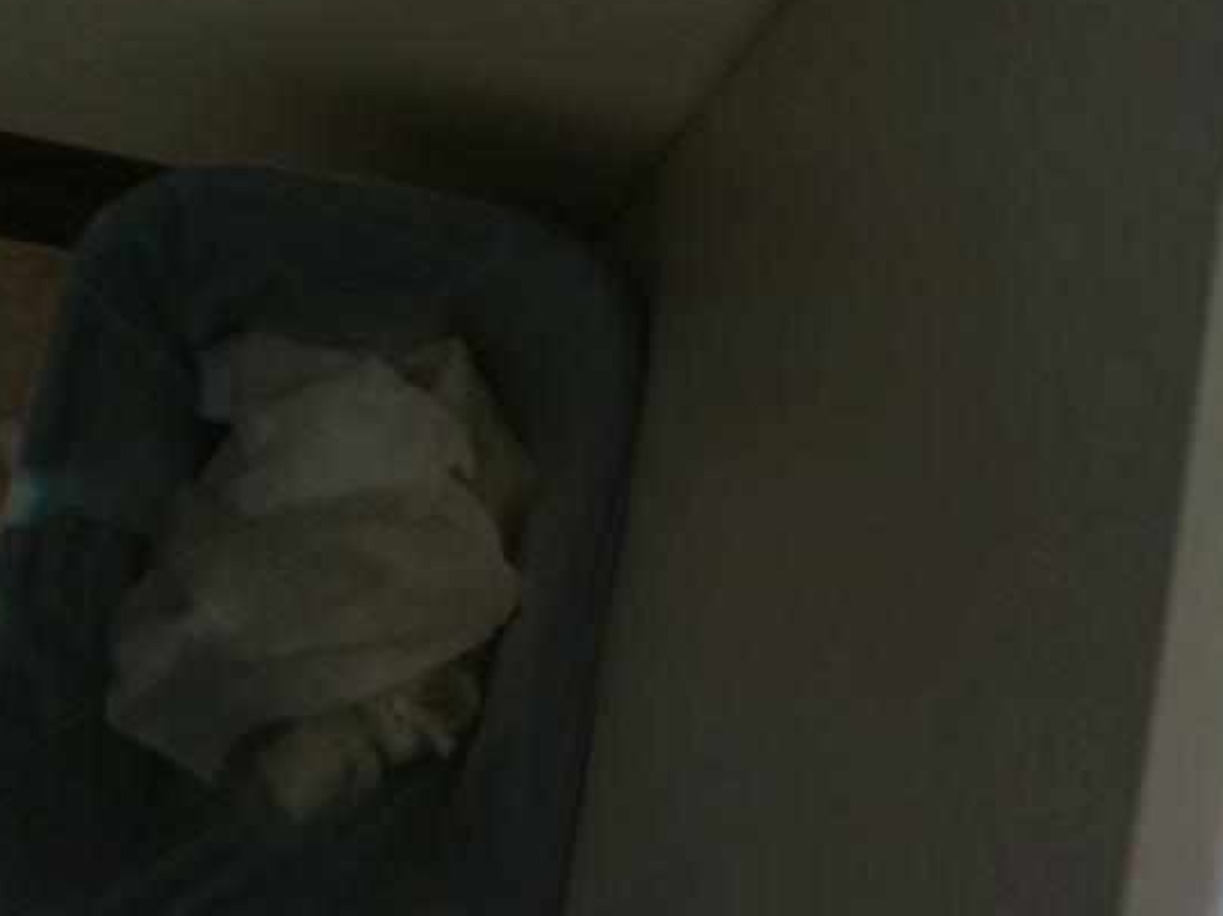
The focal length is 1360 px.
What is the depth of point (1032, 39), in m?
0.293
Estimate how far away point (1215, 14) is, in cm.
22.5
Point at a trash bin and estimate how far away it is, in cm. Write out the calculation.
Pixel: (69, 823)
Edges: (1, 523), (602, 612)
Size in the image = √((602 − 1)² + (612 − 523)²) = 608 px
Real size ≈ 26.9 cm
Distance from the camera = focal length × real size ÷ size in the image = 1360 × 26.9 ÷ 608 = 60.2 cm
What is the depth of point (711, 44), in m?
0.575
